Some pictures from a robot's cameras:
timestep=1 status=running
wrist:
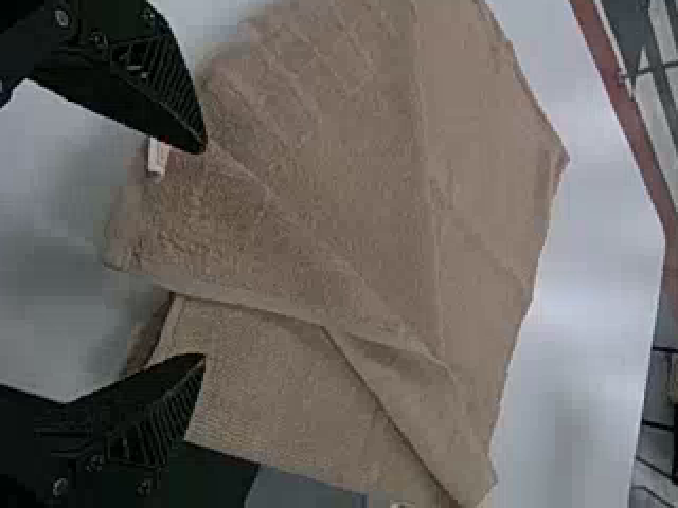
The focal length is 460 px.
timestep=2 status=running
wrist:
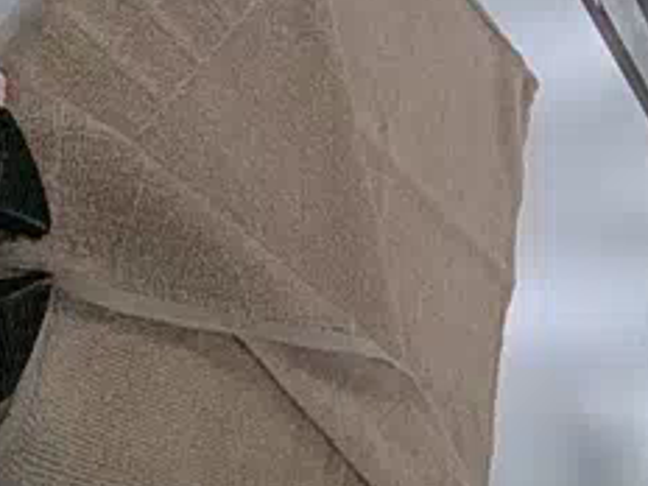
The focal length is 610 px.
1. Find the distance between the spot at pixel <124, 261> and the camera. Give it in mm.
255 millimetres
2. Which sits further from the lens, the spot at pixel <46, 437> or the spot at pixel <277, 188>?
the spot at pixel <277, 188>
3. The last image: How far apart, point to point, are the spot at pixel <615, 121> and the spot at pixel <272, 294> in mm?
585 millimetres
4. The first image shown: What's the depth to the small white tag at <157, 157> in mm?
250 millimetres
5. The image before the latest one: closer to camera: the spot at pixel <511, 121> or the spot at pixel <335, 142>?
the spot at pixel <335, 142>
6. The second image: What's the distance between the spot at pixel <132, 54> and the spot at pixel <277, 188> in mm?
102 millimetres
